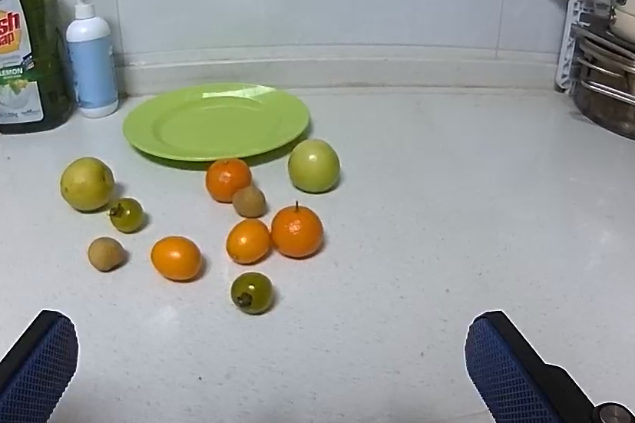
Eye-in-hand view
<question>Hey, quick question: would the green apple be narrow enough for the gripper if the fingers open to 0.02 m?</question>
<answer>No</answer>
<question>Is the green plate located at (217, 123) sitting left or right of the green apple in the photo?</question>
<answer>left</answer>
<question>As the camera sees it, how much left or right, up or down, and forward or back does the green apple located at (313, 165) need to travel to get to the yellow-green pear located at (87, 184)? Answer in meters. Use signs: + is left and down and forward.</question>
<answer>0.202, 0.017, -0.030</answer>
